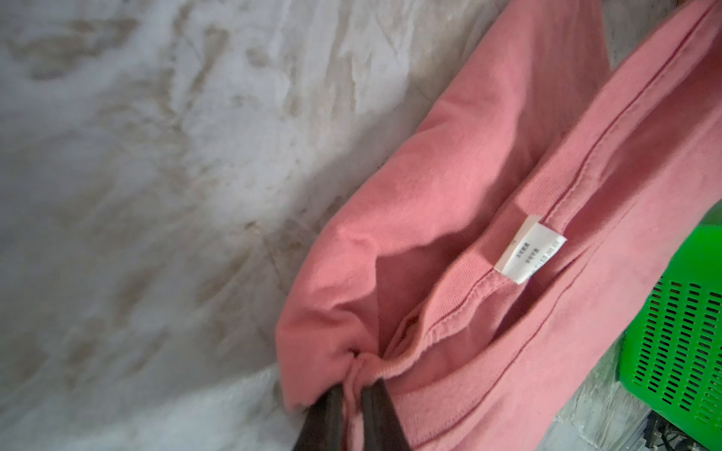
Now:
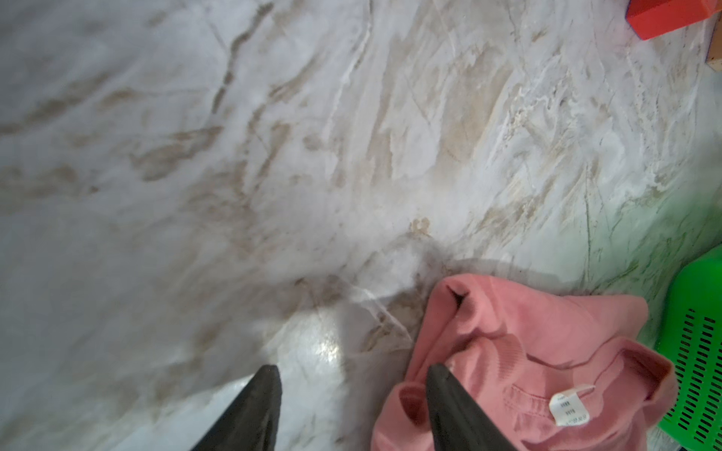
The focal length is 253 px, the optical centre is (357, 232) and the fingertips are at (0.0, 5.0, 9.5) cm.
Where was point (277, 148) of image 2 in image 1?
[213, 58]
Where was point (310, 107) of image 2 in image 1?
[253, 13]
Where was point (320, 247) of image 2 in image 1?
[274, 186]
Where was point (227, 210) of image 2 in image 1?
[151, 130]
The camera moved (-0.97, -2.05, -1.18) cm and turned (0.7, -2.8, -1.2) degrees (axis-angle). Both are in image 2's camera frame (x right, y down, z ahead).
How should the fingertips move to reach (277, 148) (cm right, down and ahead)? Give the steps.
Match in image 1: (213, 58)
Lens distortion: small
Corrected for the turn = (213, 58) rotated by (-0.7, 2.8, 1.2) degrees = (234, 64)
Shift in y = 64 − 148 = -84 px
Pixels from centre = 64 − 232 = -168 px
Depth = (focal length × move down − pixels from centre × move ahead) ÷ shift = (253 × (-2.05) − (-168) × (-1.18)) ÷ (-84) = (-518.65 − 198.24) ÷ (-84) = -716.89 ÷ (-84) = 8.5 cm
Right of the camera = (x − centre x) × depth ÷ focal length = (277 − 357) × 8.5 ÷ 253 = -2.7 cm
Down from the camera = (y − centre y) × depth ÷ focal length = (148 − 232) × 8.5 ÷ 253 = -2.8 cm
From the fingertips = (right, down, depth) − fingertips = (-2.7, -2.8, 8.5) − (0.0, 5.0, 9.5) = (-2.7, -7.8, -1.0) cm
Between the fingers? no
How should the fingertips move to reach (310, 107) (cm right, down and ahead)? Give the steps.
Match in image 1: (253, 13)
Lens distortion: small
Corrected for the turn = (253, 13) rotated by (-0.7, 2.8, 1.2) degrees = (273, 20)
Shift in y = 20 − 107 = -87 px
Pixels from centre = 20 − 232 = -212 px
Depth = (focal length × move down − pixels from centre × move ahead) ÷ shift = (253 × (-2.05) − (-212) × (-1.18)) ÷ (-87) = (-518.65 − 250.16) ÷ (-87) = -768.81 ÷ (-87) = 8.8 cm
Right of the camera ≈ -1.6 cm
Down from the camera ≈ -4.1 cm
From the fingertips = (right, down, depth) − fingertips = (-1.6, -4.1, 8.8) − (0.0, 5.0, 9.5) = (-1.6, -9.1, -0.7) cm
Between the fingers? no
